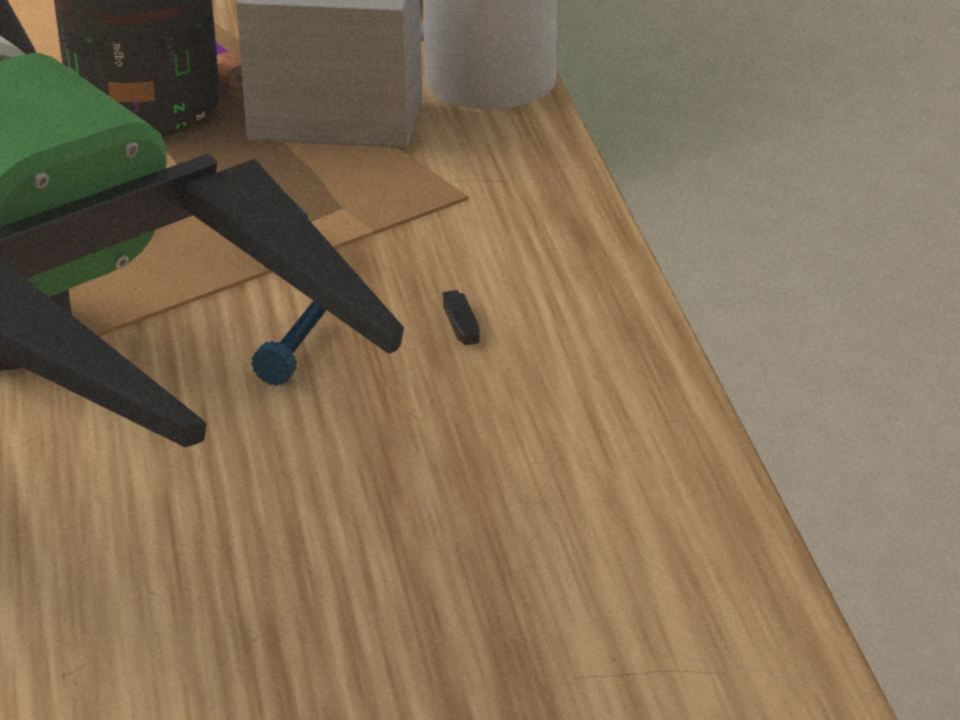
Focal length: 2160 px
Q1. Please identify which of the block at column 331, row 70 and pixel column 830, row 475 is nearest the camera. Answer in JSON.
A1. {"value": "block at column 331, row 70"}

Q2. What's the camera's distance to the bolt at column 280, row 354 (centimeters)? Answer in JSON.
A2. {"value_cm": 94.7}

Q3. What's the depth of the plug at column 461, row 317 in this frame (centimeters)? Answer in JSON.
A3. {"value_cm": 98.8}

Q4. Pixel column 448, row 319 or pixel column 527, row 29: which one is nearer the camera? Answer in JSON.
A4. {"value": "pixel column 448, row 319"}

Q5. Compute the depth of pixel column 198, row 5 in camera coordinates. Measure in centimeters. Answer in JSON.
A5. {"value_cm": 111.8}

Q6. Work out how far pixel column 228, row 255 is from the camera's viewpoint. Measure in centimeters. Answer in JSON.
A6. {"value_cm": 104.5}

